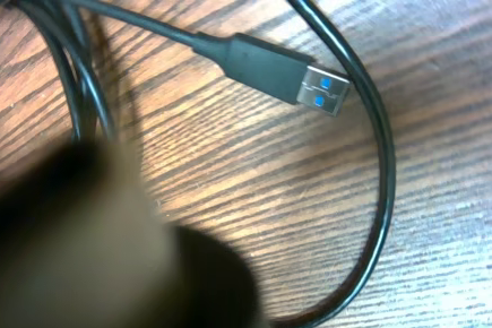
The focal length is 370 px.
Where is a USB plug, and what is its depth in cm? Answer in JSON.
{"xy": [276, 69], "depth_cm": 11.9}
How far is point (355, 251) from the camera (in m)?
0.13
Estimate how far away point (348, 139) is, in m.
0.12
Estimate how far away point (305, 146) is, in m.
0.12
